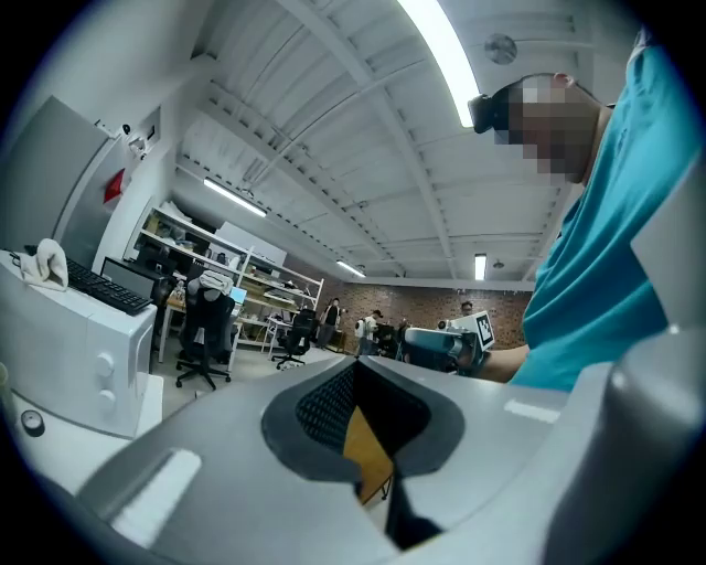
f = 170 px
1. From the camera, how far is the spot at (504, 319)?
The depth is 3.67 m.
2. From the camera, how far is the spot at (366, 233)?
The depth is 3.77 m.
3. From the camera, how far is the spot at (460, 266)?
The depth is 4.16 m.
4. From the camera, how far is the spot at (471, 272)?
The depth is 4.29 m.
5. From the camera, how far is the spot at (330, 302)?
The depth is 6.01 m.
6. From the camera, how far is the spot at (250, 169)?
The depth is 2.28 m.
7. Estimate depth: the spot at (426, 273).
I'd estimate 5.13 m.
8. How far off is the spot at (426, 273) from the spot at (250, 169)?
Best guess: 5.24 m.
